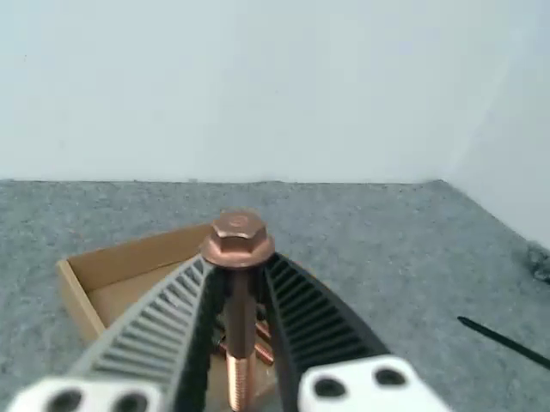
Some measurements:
Going straight from the surface at (x=37, y=42) to the surface at (x=418, y=328) covers 19.6 inches.
The distance from the camera to the surface at (x=4, y=343) is 11.4 inches.
The scene depth at the surface at (x=37, y=42) is 15.5 inches.
The surface at (x=267, y=144) lies at roughly 22.5 inches from the camera.
The surface at (x=302, y=288) sits 4.2 inches from the camera.
Comparing the surface at (x=486, y=15) with the surface at (x=418, y=328), the nearer to the camera is the surface at (x=418, y=328).
The surface at (x=149, y=99) has a depth from the camera of 18.4 inches.
